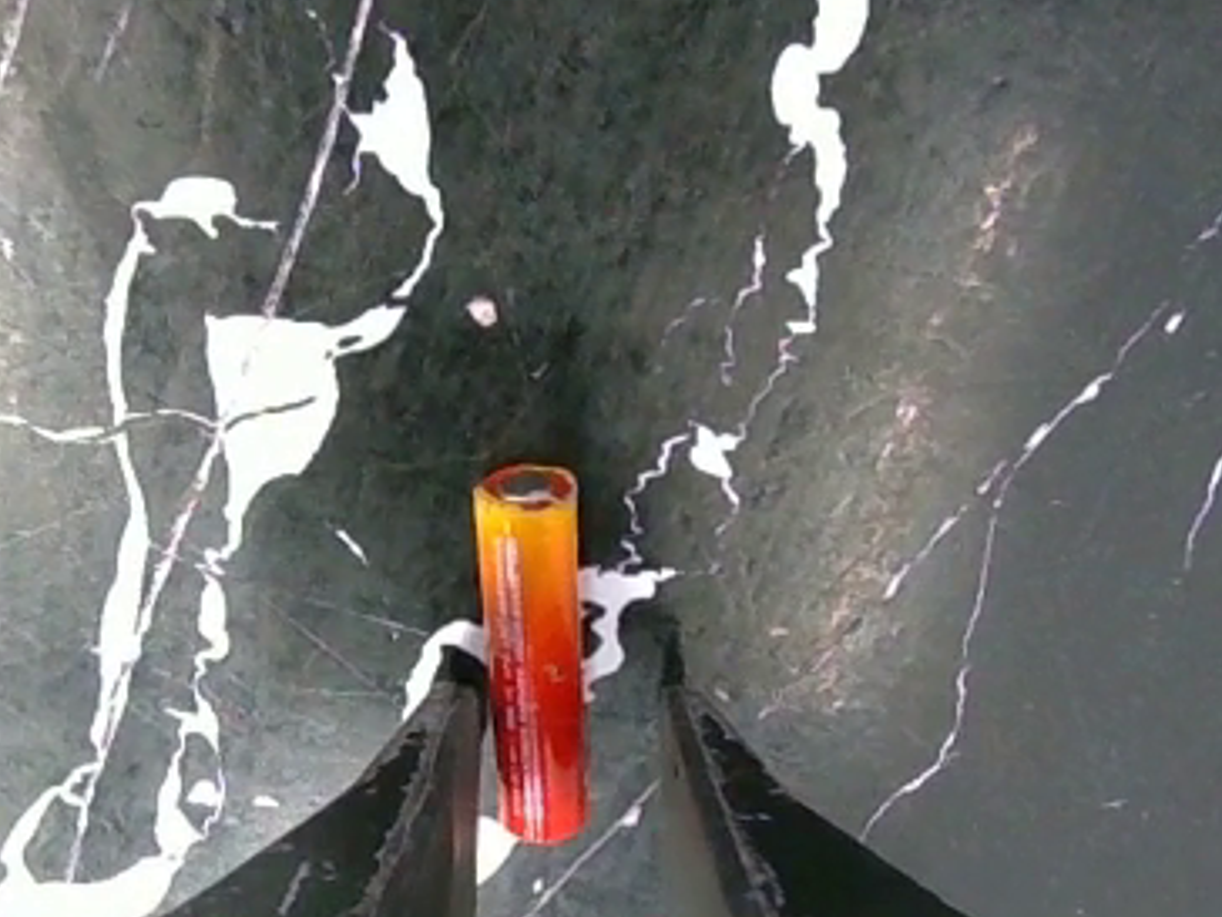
Measured across, the orange-red battery comes to 1.1 cm.
